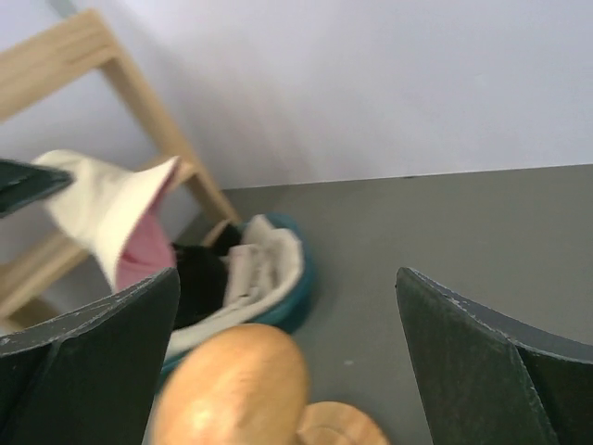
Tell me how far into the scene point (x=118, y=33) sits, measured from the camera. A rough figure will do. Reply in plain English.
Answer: It's 808 mm away.
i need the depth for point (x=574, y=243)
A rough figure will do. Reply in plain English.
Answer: I'd estimate 466 mm.
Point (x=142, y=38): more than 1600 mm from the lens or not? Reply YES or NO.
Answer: NO.
